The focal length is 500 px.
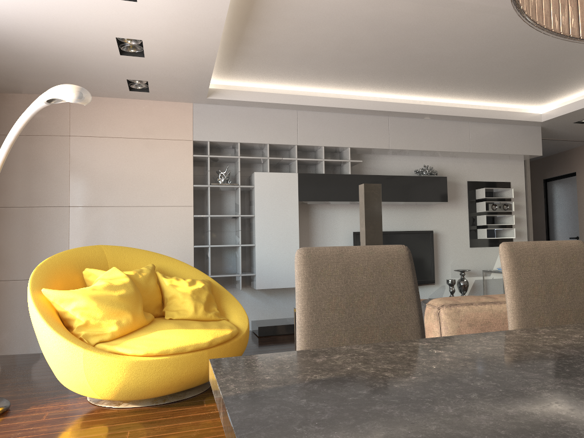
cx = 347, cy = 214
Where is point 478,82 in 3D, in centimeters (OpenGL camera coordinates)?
(144, 143, -549)

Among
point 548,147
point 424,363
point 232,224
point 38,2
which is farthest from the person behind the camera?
point 548,147

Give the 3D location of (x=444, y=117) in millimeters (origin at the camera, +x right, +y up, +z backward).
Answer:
(1213, 1197, -6241)

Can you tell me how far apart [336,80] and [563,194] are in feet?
18.2

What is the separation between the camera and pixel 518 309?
63.6 inches

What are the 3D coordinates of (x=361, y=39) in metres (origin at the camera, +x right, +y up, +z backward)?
(0.13, 1.47, -4.24)

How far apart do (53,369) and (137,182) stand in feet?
8.42

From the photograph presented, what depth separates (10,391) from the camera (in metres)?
3.49

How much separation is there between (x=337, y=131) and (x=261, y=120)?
0.90m

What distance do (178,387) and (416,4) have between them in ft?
10.0

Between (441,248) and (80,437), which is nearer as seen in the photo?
(80,437)

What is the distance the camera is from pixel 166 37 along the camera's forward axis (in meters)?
3.65

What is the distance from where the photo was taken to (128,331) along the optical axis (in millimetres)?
3133

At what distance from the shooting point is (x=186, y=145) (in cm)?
529

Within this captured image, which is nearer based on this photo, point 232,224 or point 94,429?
point 94,429

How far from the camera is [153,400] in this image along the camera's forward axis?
315cm

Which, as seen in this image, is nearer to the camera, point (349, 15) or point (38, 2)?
point (38, 2)

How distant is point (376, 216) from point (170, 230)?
130 inches

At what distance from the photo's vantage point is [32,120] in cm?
488

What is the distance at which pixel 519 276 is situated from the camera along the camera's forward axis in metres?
1.65

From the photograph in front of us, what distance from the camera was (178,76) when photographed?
449 centimetres

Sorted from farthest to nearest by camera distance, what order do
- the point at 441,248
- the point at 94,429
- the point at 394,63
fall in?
the point at 441,248 → the point at 394,63 → the point at 94,429

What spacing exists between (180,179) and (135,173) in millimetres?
438
